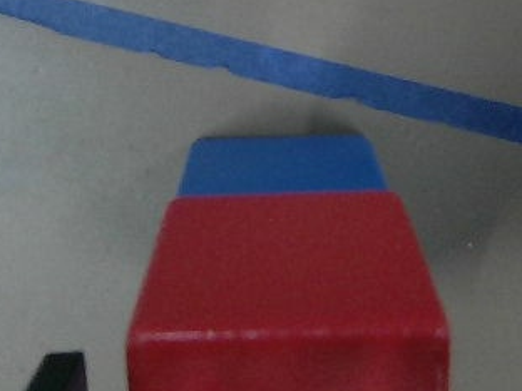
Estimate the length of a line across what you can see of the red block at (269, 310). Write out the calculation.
Actual size ≈ 4.9 cm
Opposite edges: (134, 310), (442, 310)
Apparent size = 442 - 134 = 308 px
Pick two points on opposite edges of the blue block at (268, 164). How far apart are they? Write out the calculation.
Actual size ≈ 4.8 cm
Opposite edges: (185, 167), (378, 161)
Apparent size = sqrt((378 - 185)^2 + (167 - 161)^2) = 193 px
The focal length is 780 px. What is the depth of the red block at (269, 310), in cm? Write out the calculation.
Depth = focal length * actual size / apparent size = 780 * 4.9 / 308 = 12.4 cm
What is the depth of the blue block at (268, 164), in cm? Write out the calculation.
Depth = focal length * actual size / apparent size = 780 * 4.8 / 193 = 19.4 cm
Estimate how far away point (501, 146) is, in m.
0.211
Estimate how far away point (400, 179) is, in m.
0.215
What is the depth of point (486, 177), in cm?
21.4
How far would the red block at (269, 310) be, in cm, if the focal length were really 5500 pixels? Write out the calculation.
Depth = focal length * actual size / apparent size = 5500 * 4.9 / 308 = 87.5 cm
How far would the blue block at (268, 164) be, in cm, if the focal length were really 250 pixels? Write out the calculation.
Depth = focal length * actual size / apparent size = 250 * 4.8 / 193 = 6.2 cm
